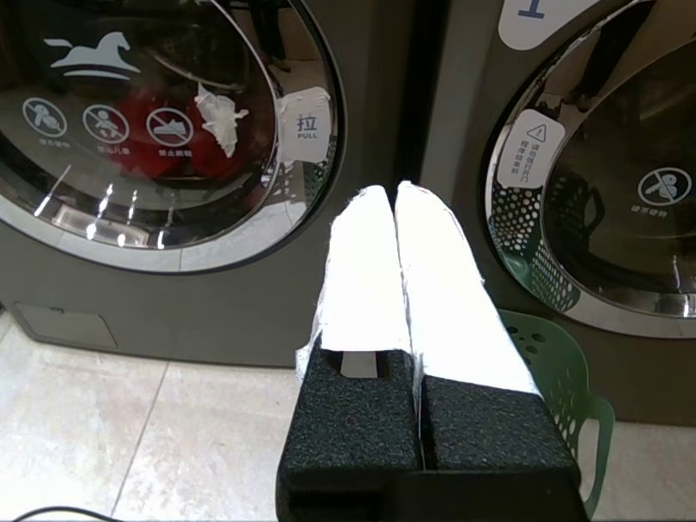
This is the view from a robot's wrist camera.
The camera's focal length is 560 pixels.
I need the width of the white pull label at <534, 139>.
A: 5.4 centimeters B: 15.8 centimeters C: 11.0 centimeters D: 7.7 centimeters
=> A: 5.4 centimeters
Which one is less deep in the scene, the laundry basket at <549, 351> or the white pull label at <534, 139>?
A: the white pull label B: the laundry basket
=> A: the white pull label
